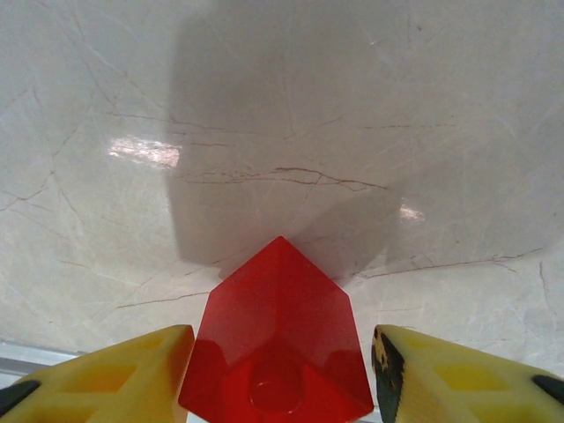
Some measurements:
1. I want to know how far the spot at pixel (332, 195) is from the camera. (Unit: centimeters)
9.9 cm.
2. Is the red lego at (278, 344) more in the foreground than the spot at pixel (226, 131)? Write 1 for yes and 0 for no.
1
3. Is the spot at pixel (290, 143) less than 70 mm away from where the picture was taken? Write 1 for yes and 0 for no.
0
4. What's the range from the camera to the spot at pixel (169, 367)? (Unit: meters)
0.073 m.
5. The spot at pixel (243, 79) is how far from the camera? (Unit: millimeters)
85 mm.
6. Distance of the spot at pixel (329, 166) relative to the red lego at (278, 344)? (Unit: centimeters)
4.9 cm.
